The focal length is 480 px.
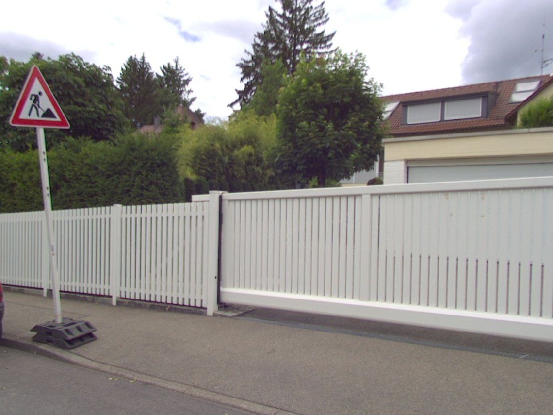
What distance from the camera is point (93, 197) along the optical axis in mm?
9240

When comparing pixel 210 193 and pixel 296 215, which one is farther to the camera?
pixel 210 193

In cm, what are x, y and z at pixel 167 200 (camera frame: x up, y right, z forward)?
(13, -202, 878)

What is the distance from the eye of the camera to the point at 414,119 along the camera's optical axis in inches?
1408

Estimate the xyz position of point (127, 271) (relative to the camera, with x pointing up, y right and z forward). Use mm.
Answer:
(-1025, -2468, 7787)

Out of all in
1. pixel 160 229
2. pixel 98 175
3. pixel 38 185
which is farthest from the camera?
pixel 38 185

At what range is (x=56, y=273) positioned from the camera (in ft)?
29.1

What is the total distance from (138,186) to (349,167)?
25.4 ft

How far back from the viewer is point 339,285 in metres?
5.94

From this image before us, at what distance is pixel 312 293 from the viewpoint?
20.6 ft

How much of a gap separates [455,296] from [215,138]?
1248 inches

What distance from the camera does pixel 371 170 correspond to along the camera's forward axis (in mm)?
16320

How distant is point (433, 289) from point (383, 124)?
11.5 m

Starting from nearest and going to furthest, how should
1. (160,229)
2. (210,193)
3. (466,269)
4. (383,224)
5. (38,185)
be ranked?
(466,269) < (383,224) < (210,193) < (160,229) < (38,185)

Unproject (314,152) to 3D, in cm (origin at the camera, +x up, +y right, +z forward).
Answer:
(163, 112, 1490)

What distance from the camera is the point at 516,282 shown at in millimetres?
4986

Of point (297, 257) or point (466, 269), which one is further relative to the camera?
point (297, 257)

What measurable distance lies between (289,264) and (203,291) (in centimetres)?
142

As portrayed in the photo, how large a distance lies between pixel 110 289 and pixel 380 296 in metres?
4.68

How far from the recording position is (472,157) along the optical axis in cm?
1115

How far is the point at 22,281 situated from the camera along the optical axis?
9.53 meters

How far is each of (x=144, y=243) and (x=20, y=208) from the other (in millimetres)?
4691

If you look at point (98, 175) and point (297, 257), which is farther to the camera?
point (98, 175)
